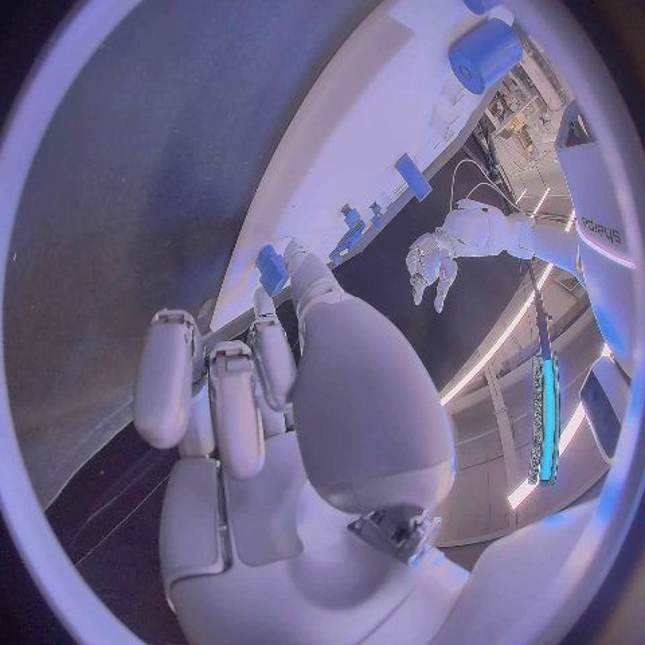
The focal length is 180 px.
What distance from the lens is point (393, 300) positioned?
1.039 meters

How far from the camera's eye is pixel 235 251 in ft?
0.364

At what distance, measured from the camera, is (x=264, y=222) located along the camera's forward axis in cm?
9.9

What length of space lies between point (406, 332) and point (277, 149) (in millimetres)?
1171

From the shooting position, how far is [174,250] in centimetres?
6.8

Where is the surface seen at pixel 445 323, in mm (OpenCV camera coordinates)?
(875, 3, 1039)

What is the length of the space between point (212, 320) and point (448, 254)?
1.425 feet

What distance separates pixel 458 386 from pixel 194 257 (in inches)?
104.29

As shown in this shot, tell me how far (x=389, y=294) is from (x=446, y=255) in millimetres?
729

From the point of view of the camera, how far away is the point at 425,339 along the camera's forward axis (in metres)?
1.072

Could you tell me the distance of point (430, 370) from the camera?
1101 millimetres

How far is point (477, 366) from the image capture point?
168.9cm

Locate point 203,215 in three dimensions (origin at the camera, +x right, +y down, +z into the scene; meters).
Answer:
(-0.052, -0.040, 0.069)

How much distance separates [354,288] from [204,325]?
3.087ft

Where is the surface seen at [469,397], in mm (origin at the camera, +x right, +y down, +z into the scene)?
(2235, 869, 1983)

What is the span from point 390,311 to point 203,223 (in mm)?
1106

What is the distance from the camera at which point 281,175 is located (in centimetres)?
7.9

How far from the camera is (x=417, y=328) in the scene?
1064 millimetres
